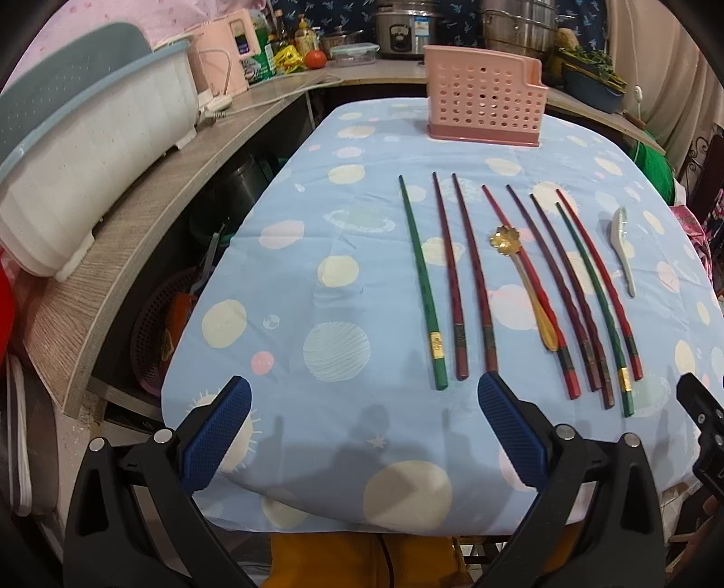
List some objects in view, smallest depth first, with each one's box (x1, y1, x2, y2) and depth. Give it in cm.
1. dark red chopstick: [481, 185, 581, 399], 14.2 cm
2. dark red chopstick: [506, 185, 601, 391], 14.3 cm
3. dark red chopstick: [432, 172, 469, 380], 16.8 cm
4. dark red chopstick: [452, 173, 498, 372], 16.9 cm
5. green chopstick: [399, 175, 448, 390], 17.9 cm
6. gold slotted spoon: [490, 227, 559, 351], 21.7 cm
7. pink plastic basket: [424, 46, 548, 147], 28.4 cm
8. pink plastic basket: [130, 267, 198, 397], 45.2 cm
9. red tomato: [305, 50, 327, 69], 64.9 cm

